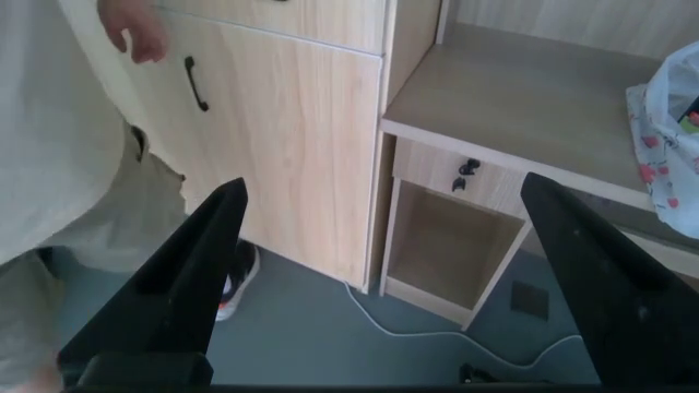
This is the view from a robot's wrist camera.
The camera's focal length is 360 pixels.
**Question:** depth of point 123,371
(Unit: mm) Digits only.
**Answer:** 63

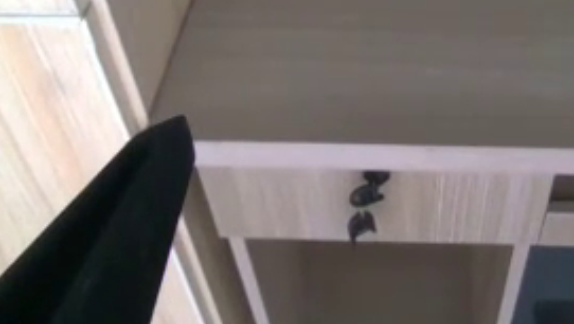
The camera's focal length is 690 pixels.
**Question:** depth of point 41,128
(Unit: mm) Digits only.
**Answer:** 508

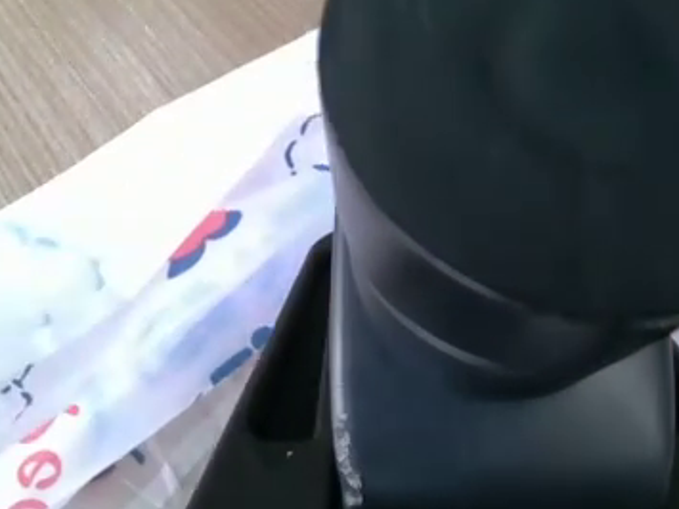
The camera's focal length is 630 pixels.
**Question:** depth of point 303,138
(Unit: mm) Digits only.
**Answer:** 221

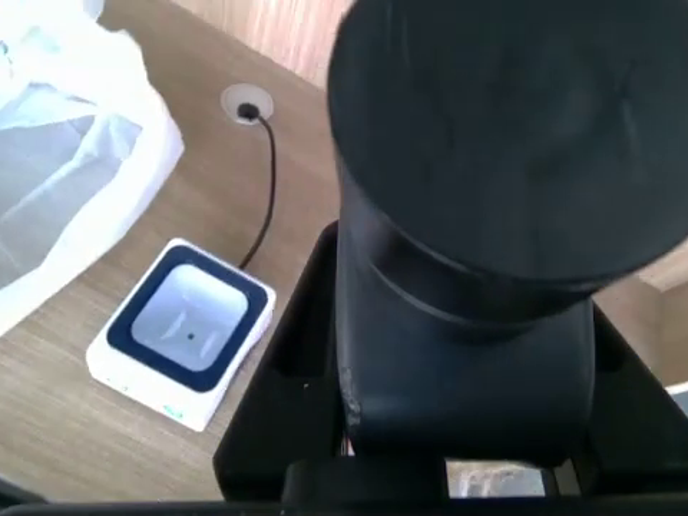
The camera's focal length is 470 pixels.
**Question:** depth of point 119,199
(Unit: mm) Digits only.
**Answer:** 392

